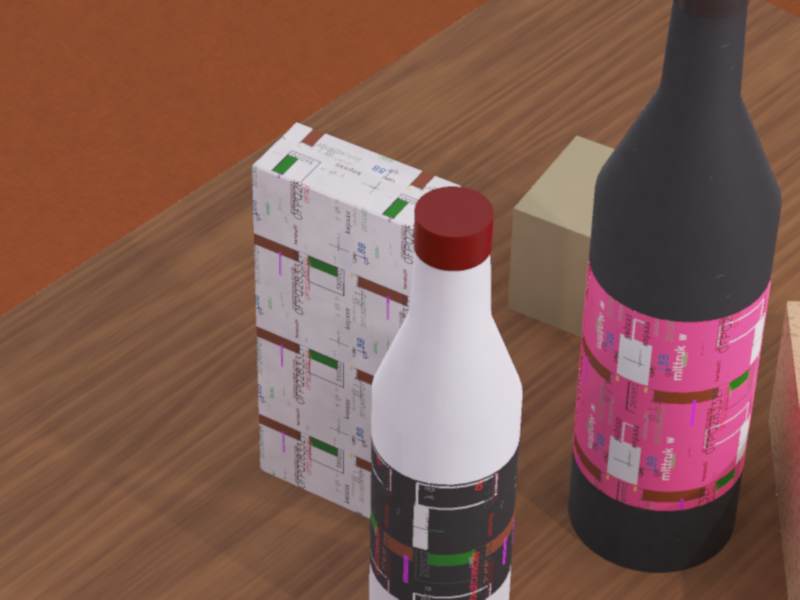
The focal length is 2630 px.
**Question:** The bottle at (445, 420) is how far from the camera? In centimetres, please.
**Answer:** 102.3 cm.

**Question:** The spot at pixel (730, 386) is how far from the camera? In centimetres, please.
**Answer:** 109.7 cm.

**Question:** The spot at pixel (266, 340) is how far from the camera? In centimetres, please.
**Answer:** 114.9 cm.

